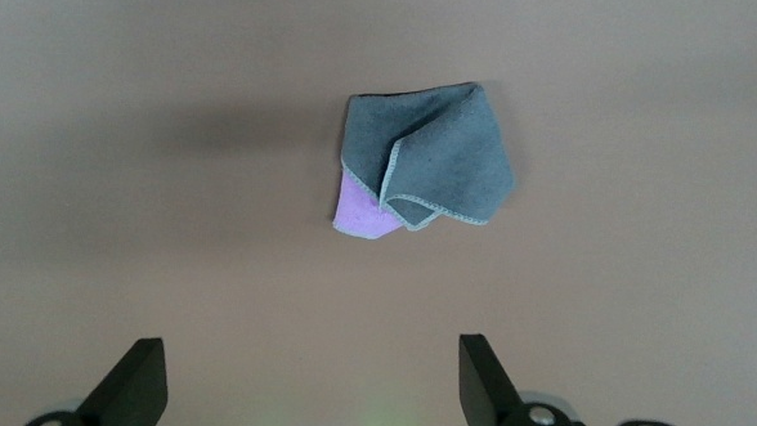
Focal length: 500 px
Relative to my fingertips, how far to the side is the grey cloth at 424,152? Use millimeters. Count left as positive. -73
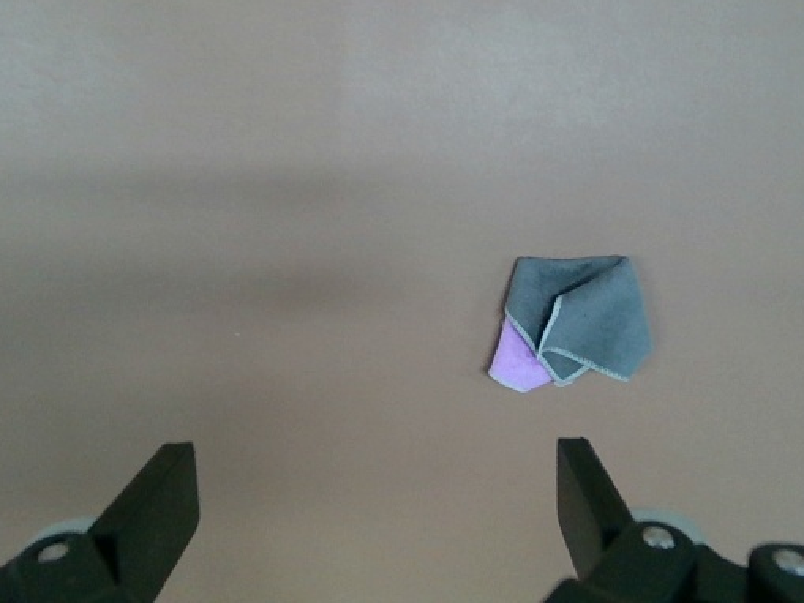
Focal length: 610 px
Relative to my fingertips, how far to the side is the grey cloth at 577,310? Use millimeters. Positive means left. -158
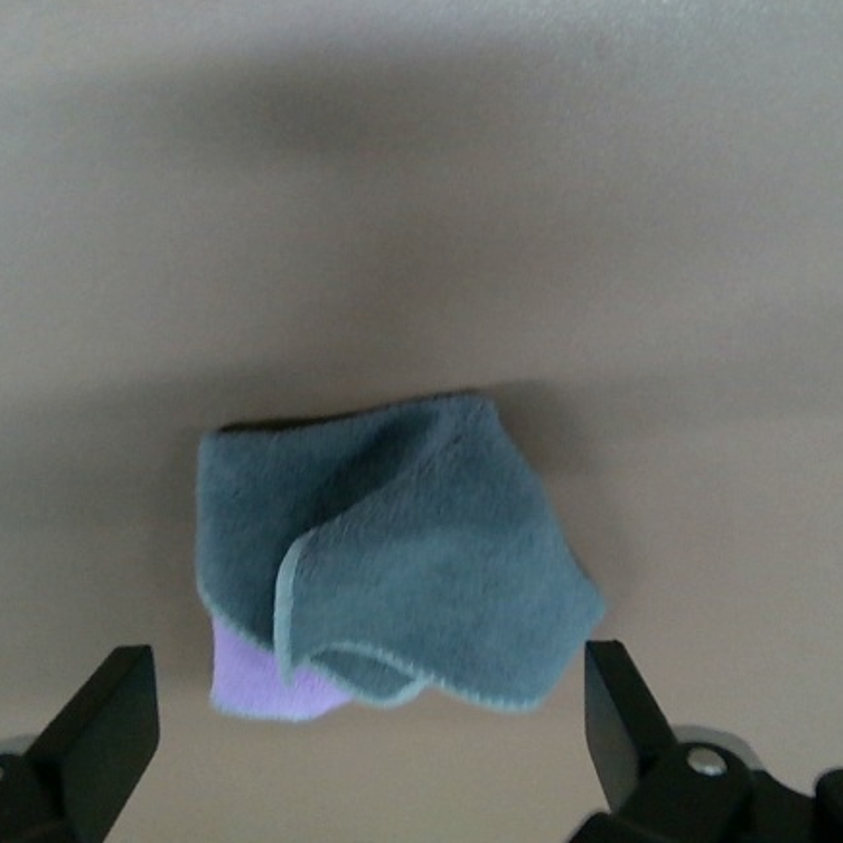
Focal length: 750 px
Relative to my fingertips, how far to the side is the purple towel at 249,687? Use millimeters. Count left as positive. 57
